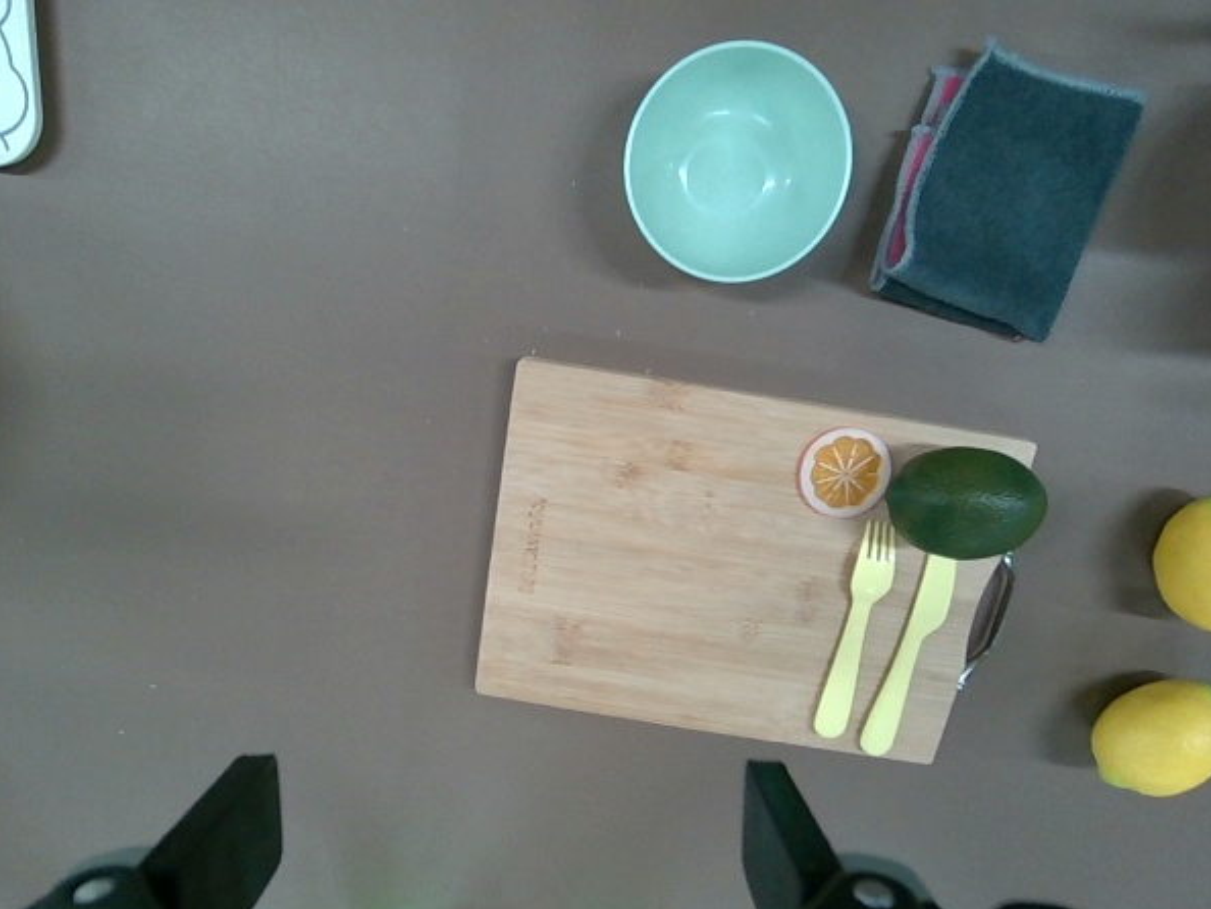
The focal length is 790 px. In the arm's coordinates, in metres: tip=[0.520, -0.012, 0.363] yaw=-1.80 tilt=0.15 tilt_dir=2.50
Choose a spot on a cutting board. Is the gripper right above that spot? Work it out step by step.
Cutting board: at (669, 585)
Spot straight below the gripper: (582, 445)
Error right in the picture: about 0.057 m
Error up in the picture: about -0.096 m
Picture right, in the arm's axes = (cos(yaw), sin(yaw)) = (cos(-1.80), sin(-1.80)) = (-0.227, -0.974)
Picture up, in the arm's axes = (-sin(yaw), cos(yaw)) = (0.974, -0.227)
Move = error right * picture right + error up * picture up = 0.057 * (-0.227, -0.974) + (-0.096) * (0.974, -0.227) = (-0.106, -0.034) m
New position = tip + move = (0.520, -0.012) + (-0.106, -0.034) = (0.414, -0.046) m
Length of the move = sqrt((-0.106)^2 + (-0.034)^2) = 0.111 m
Lined up (within 0.02 m)? 0.111 >= 0.02, so no
